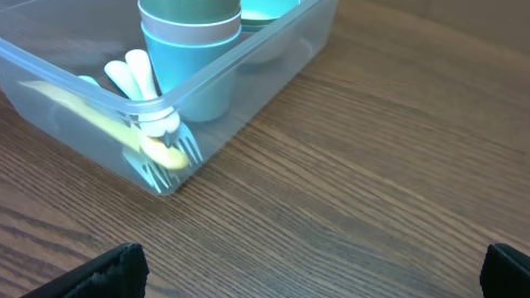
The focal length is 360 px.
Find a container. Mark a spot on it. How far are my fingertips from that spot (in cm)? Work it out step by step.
Where the fingertips would meet: at (307, 265), depth ≈ 9.5 cm
Container: at (51, 22), depth ≈ 29.5 cm
Ahead = object depth − fingertip depth = 29.5 − 9.5 = 20.0 cm
Right of the fingertips ≈ -21.6 cm
Down from the fingertips ≈ -12.9 cm
Distance = √(ahead² + right² + down²) = √(20.0² + (-21.6)² + (-12.9)²) = 32.1 cm
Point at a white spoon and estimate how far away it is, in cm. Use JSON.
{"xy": [139, 61], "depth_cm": 35.6}
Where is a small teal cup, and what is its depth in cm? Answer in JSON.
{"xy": [179, 60], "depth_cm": 26.2}
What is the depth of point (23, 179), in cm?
25.8
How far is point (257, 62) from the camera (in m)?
0.281
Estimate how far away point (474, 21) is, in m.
0.545
